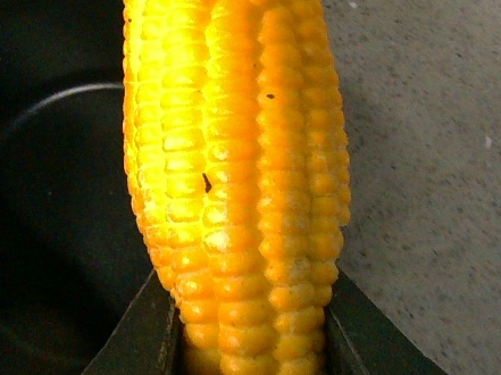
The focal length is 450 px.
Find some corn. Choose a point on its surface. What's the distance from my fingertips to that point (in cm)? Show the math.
Where the fingertips would meet: at (239, 249), depth ≈ 10.0 cm
Corn: at (238, 164), depth ≈ 7.3 cm
Ahead = object depth - fingertip depth = 7.3 - 10.0 = -2.7 cm
Right of the fingertips ≈ -0.2 cm
Down from the fingertips ≈ -2.0 cm
Distance = √(ahead² + right² + down²) = √((-2.7)² + (-0.2)² + (-2.0)²) = 3.4 cm
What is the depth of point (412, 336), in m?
0.198
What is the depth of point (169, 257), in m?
0.075
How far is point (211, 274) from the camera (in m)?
0.071
